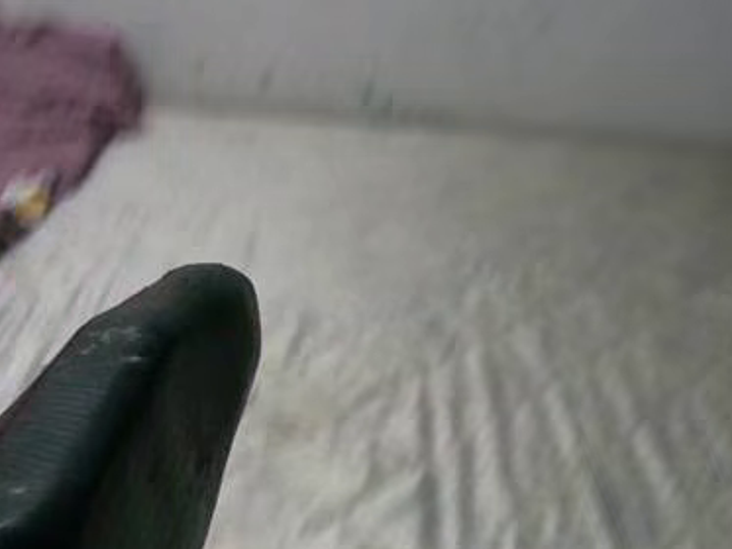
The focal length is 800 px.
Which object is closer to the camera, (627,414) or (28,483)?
(28,483)

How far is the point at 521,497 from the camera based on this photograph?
2.096 feet

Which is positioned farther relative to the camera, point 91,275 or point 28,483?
point 91,275

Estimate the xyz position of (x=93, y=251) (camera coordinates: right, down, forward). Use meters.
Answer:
(-0.315, -0.027, 0.981)

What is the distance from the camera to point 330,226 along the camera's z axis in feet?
3.50

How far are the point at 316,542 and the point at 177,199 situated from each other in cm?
64.3

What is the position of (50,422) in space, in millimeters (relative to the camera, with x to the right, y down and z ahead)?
(-25, 12, 68)

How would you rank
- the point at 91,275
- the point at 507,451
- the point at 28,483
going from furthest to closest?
the point at 91,275, the point at 507,451, the point at 28,483

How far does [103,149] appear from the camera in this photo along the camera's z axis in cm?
126.8

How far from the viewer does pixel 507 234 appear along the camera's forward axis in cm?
107.7

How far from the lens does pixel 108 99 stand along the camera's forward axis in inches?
51.69

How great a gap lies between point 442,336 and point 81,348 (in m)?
0.78

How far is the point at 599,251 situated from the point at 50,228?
693 millimetres

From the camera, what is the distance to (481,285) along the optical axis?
37.09 inches

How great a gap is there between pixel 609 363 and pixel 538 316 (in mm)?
107

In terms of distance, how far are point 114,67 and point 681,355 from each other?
1.03 m

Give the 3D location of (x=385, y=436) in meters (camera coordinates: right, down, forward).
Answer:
(0.019, 0.140, 0.700)

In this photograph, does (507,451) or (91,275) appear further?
(91,275)

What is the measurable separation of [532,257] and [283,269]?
31.4 centimetres

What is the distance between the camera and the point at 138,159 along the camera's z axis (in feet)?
4.11

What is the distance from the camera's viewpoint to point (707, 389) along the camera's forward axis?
30.59 inches

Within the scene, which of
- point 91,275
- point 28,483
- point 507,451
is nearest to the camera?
point 28,483

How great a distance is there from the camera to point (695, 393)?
2.524 feet
